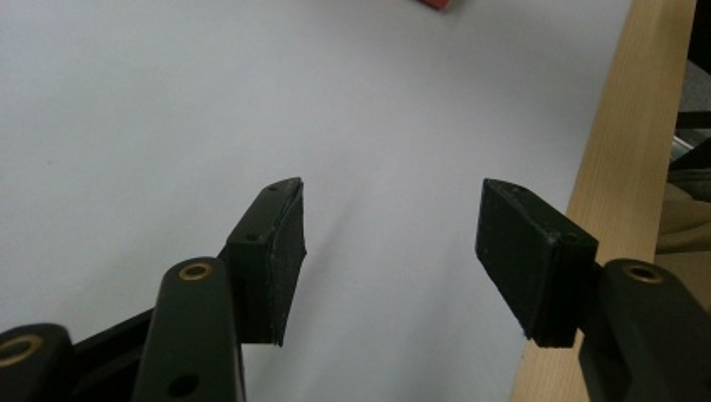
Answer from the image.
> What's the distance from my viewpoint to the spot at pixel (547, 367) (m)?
0.178m
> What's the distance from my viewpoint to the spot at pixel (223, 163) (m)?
0.163m
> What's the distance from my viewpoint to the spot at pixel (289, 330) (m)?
0.147m
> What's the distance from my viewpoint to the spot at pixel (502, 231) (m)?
0.092m
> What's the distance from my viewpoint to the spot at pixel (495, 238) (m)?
0.096m
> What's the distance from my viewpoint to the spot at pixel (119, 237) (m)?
0.145m
